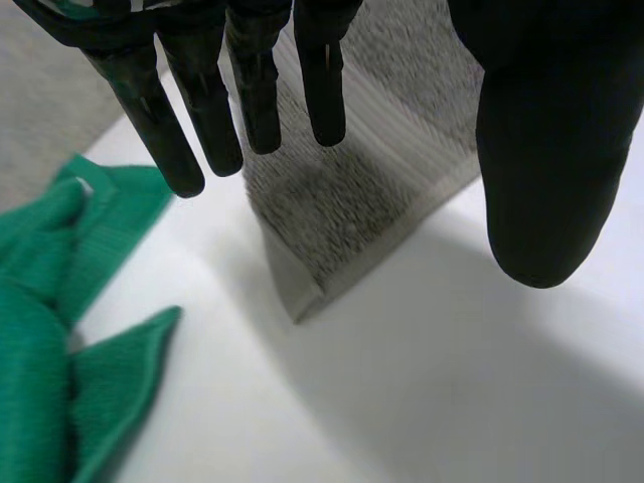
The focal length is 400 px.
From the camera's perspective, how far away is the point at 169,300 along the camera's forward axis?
0.231 metres

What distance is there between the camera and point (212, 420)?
0.165 meters

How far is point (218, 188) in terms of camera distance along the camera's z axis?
28.0 centimetres

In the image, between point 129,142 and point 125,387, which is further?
point 129,142

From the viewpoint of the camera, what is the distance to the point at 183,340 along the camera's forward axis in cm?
20.2

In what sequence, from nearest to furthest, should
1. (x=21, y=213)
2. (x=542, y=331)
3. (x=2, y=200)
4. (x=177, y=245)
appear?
(x=542, y=331) < (x=177, y=245) < (x=21, y=213) < (x=2, y=200)

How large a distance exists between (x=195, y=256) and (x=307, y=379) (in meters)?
0.122

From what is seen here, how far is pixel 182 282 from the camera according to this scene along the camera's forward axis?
0.771 ft

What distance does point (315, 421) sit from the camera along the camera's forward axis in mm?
150

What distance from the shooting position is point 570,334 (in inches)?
5.32

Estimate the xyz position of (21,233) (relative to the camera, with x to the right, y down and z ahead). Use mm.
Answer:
(-270, -10, 351)

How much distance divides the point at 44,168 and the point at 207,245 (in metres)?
0.506

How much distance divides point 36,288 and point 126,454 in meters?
0.190

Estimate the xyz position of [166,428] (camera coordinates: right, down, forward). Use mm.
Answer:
(-69, 81, 174)

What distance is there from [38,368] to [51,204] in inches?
8.87

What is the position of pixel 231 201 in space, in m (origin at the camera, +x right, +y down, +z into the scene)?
(-0.060, -0.028, 0.260)

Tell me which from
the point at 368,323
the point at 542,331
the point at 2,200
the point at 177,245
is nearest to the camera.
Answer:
the point at 542,331

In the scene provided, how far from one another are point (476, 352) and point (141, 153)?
1.359ft

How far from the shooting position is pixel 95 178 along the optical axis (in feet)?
1.305

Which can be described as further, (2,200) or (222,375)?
(2,200)

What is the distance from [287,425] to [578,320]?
4.45 inches

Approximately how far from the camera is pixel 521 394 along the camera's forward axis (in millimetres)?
130

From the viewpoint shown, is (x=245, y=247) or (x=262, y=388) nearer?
(x=262, y=388)
